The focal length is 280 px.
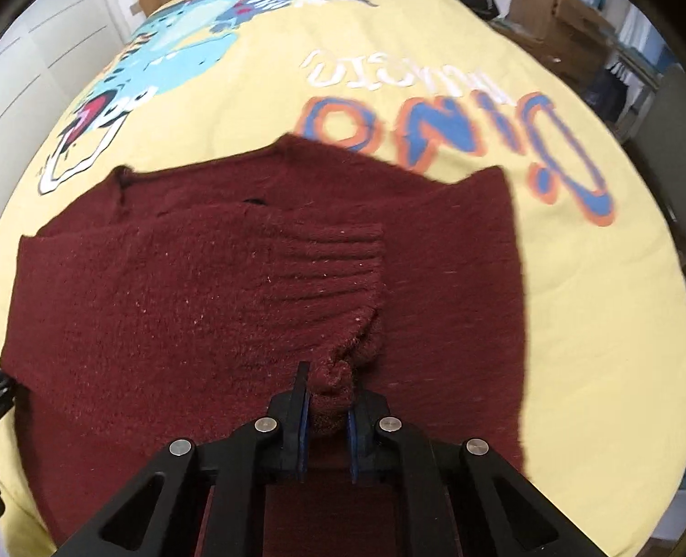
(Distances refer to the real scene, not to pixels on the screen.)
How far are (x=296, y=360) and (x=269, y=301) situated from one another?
0.114 feet

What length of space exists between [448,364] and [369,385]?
0.04 m

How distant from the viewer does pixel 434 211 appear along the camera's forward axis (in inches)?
6.31

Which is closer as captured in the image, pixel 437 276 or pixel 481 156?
pixel 437 276

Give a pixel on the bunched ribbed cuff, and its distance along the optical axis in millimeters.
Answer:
(336, 386), 91 millimeters

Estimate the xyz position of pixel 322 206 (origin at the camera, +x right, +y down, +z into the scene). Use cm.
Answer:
(-1.3, -4.5, 17.1)

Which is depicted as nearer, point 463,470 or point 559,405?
point 463,470

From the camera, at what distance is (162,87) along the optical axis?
12.08 inches

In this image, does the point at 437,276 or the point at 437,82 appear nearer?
the point at 437,276

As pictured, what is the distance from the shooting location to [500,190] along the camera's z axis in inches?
5.68

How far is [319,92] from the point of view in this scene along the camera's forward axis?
247 millimetres

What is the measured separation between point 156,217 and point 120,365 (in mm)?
109

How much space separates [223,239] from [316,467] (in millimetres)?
140

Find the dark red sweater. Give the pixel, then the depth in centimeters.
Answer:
[209,304], 14.7 centimeters

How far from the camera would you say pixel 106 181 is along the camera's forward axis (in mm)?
188

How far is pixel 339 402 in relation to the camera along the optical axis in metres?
0.09

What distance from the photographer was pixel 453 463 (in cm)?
6.2

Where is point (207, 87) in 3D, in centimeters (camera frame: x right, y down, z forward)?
(-17.5, -26.1, 27.9)

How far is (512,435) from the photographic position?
0.365ft
